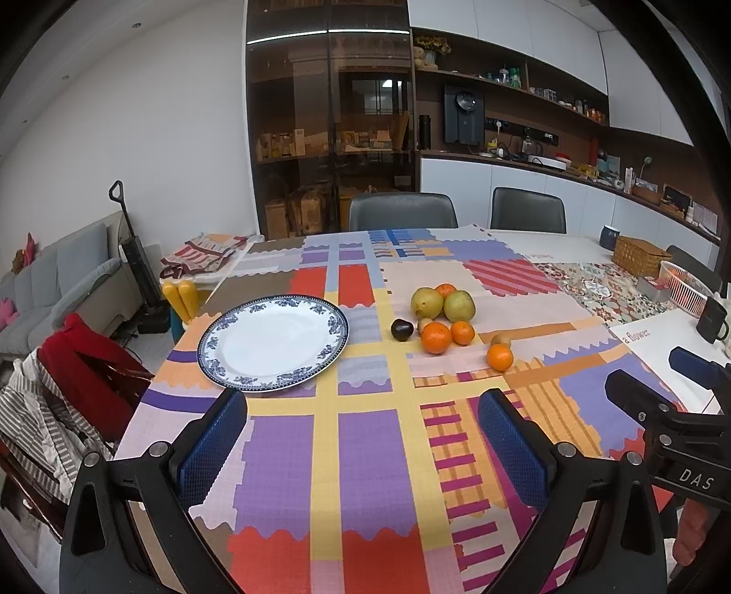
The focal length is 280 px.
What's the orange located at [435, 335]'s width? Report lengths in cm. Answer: 3.8 cm
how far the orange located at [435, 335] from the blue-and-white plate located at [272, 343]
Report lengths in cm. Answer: 21.8 cm
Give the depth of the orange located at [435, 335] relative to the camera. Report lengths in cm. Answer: 33.9 cm
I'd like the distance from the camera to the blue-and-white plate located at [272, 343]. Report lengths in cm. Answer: 37.7 cm
